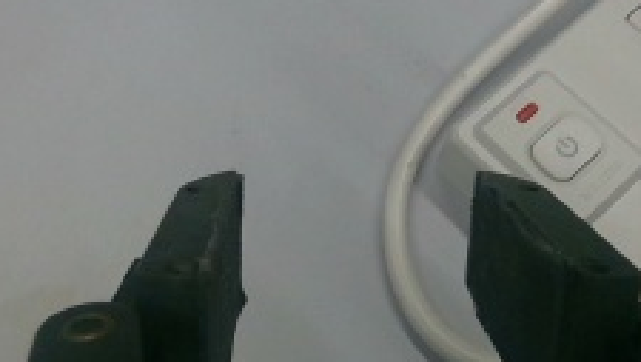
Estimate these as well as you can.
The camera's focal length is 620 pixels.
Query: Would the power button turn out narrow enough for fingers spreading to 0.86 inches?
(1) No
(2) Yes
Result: 2
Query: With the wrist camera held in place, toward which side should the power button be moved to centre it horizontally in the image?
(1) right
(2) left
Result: 2
